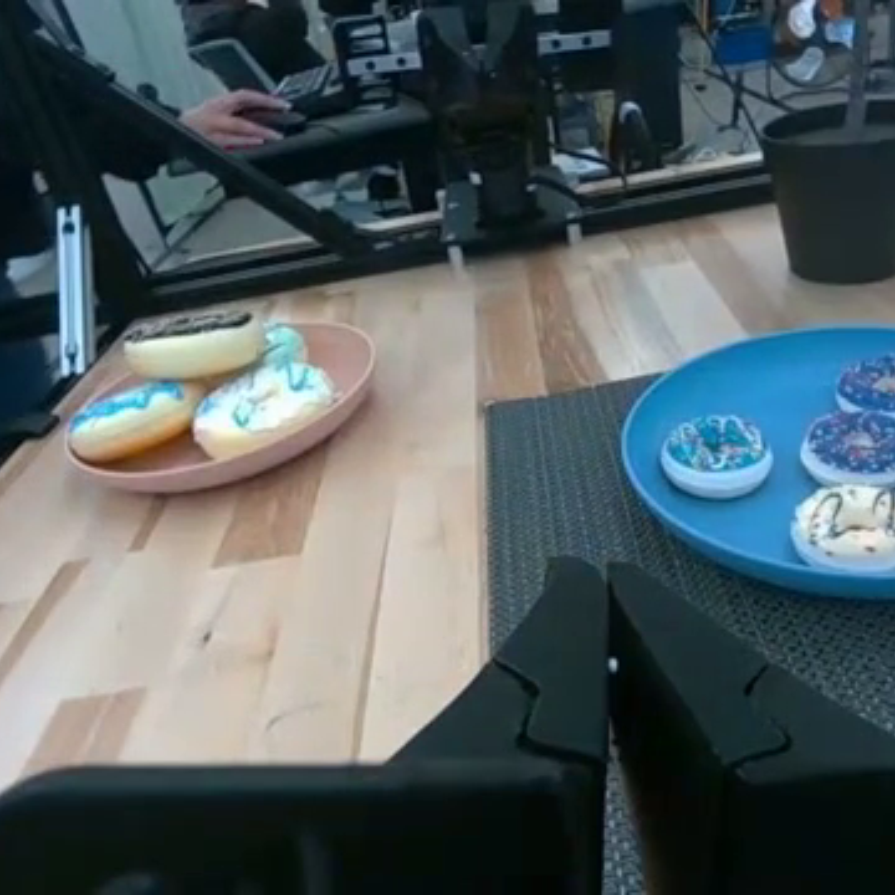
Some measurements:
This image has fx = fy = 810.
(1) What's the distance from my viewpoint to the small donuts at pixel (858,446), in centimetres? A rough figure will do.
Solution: 35 centimetres
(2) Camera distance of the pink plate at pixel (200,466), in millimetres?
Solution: 423 millimetres
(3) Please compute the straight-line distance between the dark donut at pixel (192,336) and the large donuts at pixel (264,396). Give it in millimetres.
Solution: 65 millimetres
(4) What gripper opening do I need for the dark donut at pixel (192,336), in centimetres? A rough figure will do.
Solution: 4 centimetres
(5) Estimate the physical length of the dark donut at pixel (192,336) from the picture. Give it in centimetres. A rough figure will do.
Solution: 8 centimetres
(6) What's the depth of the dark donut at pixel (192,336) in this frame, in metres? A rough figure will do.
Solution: 0.47 metres
